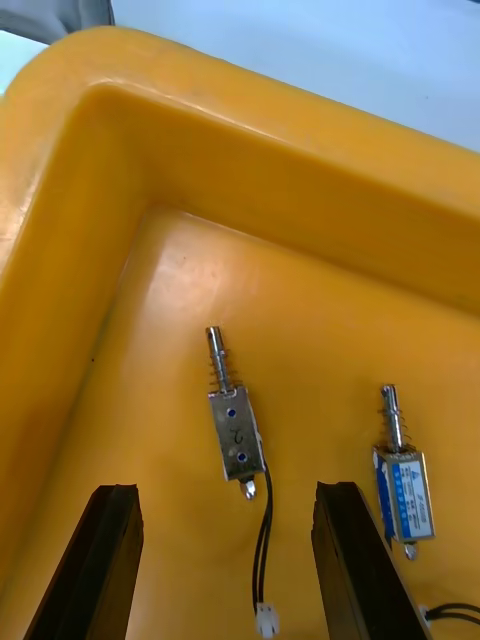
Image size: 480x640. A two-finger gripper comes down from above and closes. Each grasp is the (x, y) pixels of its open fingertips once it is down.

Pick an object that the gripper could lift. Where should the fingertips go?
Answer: [[184, 420], [281, 398]]

